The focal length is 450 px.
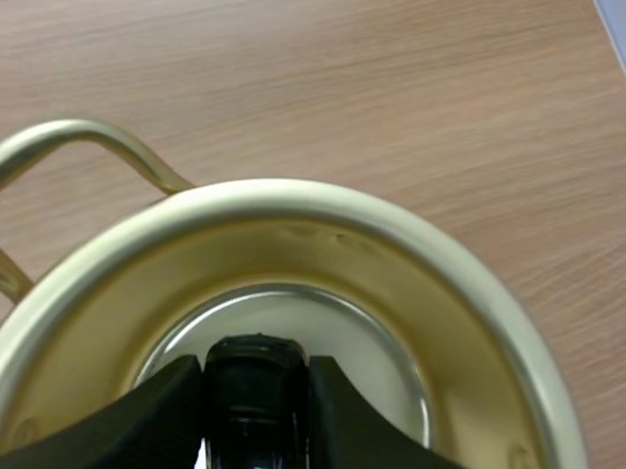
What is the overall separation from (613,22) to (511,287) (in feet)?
0.465

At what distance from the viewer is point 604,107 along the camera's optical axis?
21.6 centimetres

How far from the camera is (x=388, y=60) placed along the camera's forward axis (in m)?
0.216

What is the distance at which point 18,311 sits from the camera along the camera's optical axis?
0.114 meters

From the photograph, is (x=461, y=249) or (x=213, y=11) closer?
(x=461, y=249)

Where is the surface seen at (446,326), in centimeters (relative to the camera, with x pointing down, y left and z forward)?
(3.0, -4.3, 14.4)

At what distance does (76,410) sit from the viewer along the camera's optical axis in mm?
139

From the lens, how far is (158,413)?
0.083m

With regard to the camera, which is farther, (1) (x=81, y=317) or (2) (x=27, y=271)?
(2) (x=27, y=271)

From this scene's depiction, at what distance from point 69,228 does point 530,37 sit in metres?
0.232

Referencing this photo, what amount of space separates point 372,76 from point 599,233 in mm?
126

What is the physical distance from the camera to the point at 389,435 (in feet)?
0.233

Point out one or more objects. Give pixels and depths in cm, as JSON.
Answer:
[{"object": "black toy car", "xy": [256, 415], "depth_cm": 10.6}]

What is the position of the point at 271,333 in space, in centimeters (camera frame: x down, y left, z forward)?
(4.0, 1.7, 17.9)

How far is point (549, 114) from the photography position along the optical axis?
21.4 cm

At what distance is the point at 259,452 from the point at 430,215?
12.9 cm

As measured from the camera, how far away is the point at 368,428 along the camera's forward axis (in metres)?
0.073

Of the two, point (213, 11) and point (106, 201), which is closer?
point (106, 201)
